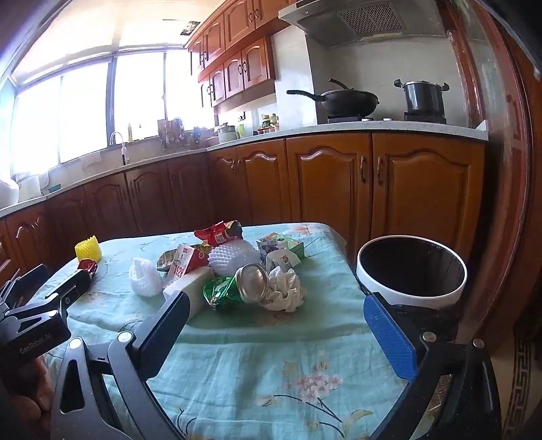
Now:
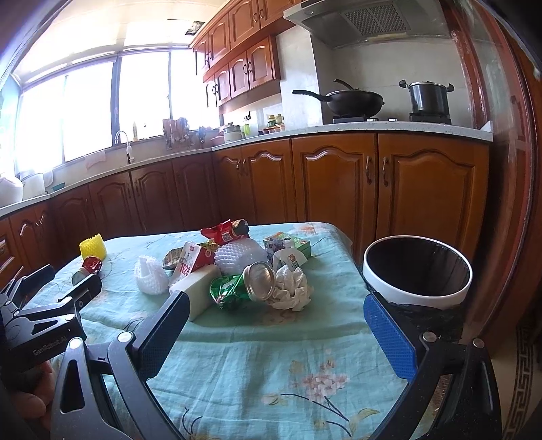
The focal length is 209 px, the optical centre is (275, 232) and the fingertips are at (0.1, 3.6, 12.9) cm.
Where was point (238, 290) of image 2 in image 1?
[230, 292]
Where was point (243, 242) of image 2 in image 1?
[236, 243]
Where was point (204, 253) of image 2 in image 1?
[198, 255]
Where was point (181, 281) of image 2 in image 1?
[175, 283]
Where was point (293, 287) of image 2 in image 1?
[285, 288]
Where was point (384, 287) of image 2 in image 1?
[378, 288]
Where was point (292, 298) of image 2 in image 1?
[285, 300]
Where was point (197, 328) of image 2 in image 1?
[192, 330]
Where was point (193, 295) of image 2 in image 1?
[190, 296]
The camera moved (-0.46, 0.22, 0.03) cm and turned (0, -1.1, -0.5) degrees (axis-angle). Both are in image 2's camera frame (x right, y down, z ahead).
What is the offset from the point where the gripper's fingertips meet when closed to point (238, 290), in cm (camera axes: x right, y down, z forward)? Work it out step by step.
Same point in image 1: (230, 292)
Lens distortion: small
Corrected for the turn = (230, 292) rotated by (0, 1.1, 0.5) degrees = (234, 291)
Disparity in x = 234 − 238 = -4 px, too small to triangulate
Estimated depth ≈ 22.2 cm
Right of the camera ≈ -4.1 cm
Down from the camera ≈ 6.4 cm
From the fingertips = (right, down, depth) − fingertips = (-4.1, 6.4, 22.2) − (0.1, 3.6, 12.9) = (-4.2, 2.8, 9.3) cm
Between the fingers? no
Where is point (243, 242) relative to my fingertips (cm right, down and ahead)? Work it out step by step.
Same point in image 1: (236, 243)
Lens distortion: small
Corrected for the turn = (236, 243) rotated by (0, 1.1, 0.5) degrees = (240, 243)
Disparity in x = 240 − 243 = -3 px, too small to triangulate
Estimated depth ≈ 34.0 cm
Right of the camera = (x − centre x) × depth ÷ focal length = (243 − 275) × 34.0 ÷ 209 = -5.2 cm
Down from the camera = (y − centre y) × depth ÷ focal length = (242 − 232) × 34.0 ÷ 209 = 1.6 cm
From the fingertips = (right, down, depth) − fingertips = (-5.2, 1.6, 34.0) − (0.1, 3.6, 12.9) = (-5.3, -2.0, 21.1) cm
Between the fingers? no
